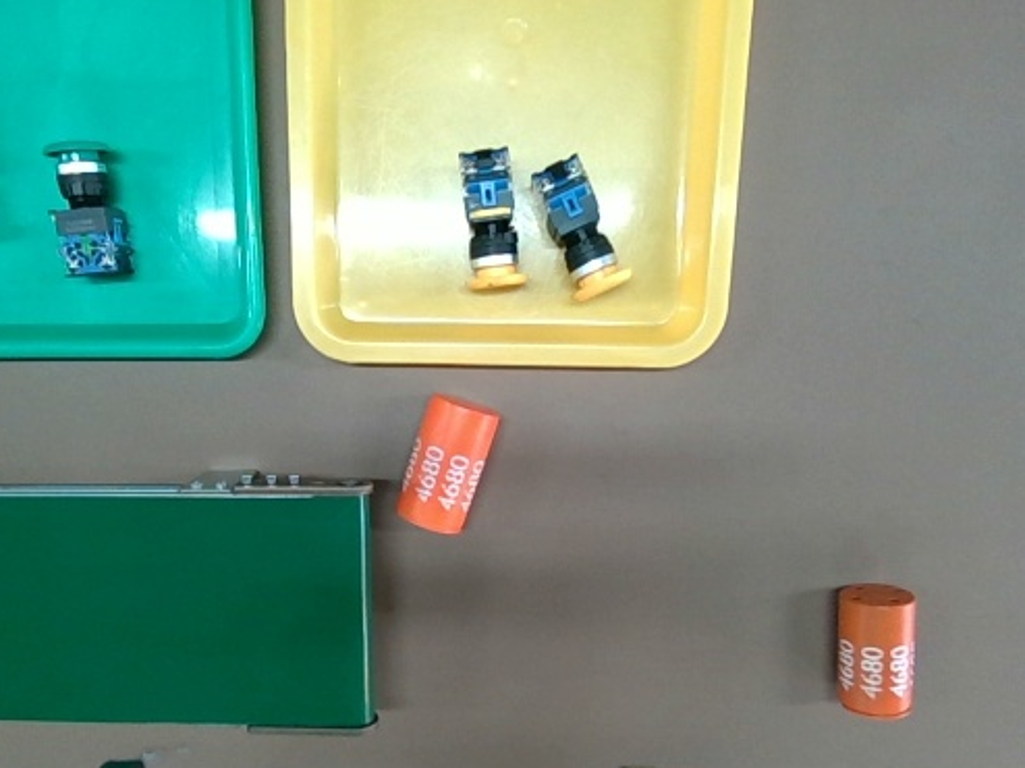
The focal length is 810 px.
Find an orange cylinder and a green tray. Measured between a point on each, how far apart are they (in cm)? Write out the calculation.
Orange cylinder: at (878, 615), depth ≈ 51.5 cm
Green tray: at (144, 75), depth ≈ 49.4 cm
Gap across the image ≈ 57.6 cm
Depth gap = 51.5 - 49.4 = 2.1 cm
Total distance = sqrt(gap across the image^2 + depth gap^2) = sqrt(57.6^2 + 2.1^2) = 57.6 cm
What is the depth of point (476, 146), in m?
0.497
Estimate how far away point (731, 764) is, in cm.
57.9
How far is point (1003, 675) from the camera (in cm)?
55.7
